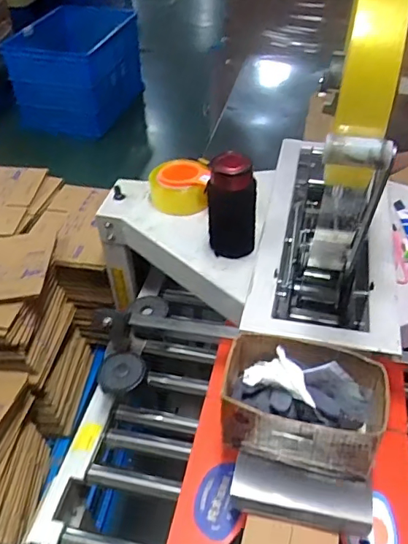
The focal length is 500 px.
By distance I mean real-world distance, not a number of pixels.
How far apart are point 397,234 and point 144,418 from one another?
0.55 meters

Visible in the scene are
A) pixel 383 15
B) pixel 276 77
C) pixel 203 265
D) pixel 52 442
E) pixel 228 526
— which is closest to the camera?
pixel 383 15

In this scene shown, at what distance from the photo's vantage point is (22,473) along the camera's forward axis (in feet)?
3.11

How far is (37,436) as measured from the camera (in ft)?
3.28

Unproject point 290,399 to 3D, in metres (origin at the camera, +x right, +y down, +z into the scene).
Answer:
(0.106, 0.155, 0.612)

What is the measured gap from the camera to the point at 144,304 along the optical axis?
2.960 feet

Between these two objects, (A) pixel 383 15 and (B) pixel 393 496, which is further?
(B) pixel 393 496

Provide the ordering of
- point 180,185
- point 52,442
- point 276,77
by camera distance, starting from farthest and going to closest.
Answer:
point 276,77
point 52,442
point 180,185

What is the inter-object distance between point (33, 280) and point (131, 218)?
242 mm

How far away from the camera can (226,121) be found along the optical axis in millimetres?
1807

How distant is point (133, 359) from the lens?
2.649ft

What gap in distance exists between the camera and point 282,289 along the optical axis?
78.0 centimetres

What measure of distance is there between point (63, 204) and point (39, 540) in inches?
30.29

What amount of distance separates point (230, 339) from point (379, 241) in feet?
1.06

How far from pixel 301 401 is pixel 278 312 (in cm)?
23.9

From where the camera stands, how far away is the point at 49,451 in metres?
1.07

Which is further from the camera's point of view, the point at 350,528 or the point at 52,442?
the point at 52,442

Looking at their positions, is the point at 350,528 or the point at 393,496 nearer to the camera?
the point at 350,528

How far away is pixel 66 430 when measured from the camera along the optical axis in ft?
3.56

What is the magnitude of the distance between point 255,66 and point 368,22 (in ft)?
5.83

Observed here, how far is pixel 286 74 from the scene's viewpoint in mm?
2435

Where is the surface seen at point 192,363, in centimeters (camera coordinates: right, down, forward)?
(-2.2, 17.5, 96.2)

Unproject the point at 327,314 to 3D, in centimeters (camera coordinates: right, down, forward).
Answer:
(20.1, 6.9, 81.4)
